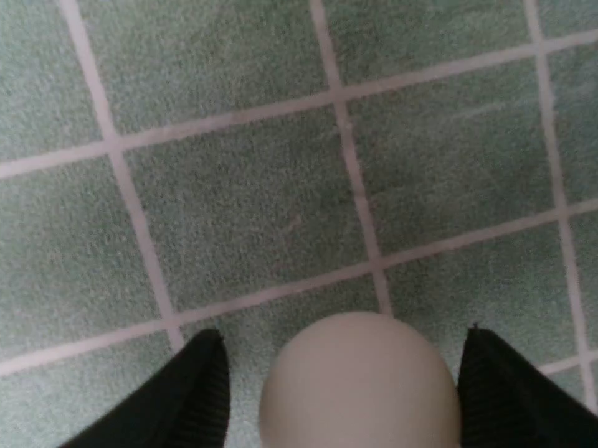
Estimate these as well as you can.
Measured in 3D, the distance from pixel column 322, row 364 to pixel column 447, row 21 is 85 millimeters.
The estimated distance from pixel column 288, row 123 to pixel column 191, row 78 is 23 millimeters.
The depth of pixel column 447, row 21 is 132 millimeters.
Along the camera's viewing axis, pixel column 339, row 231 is 134 millimeters out.
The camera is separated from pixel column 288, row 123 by 130 millimeters.
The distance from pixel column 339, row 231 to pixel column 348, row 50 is 42 millimeters.
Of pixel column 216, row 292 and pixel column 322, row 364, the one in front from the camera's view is pixel column 322, row 364.
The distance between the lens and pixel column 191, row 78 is 126 millimeters.
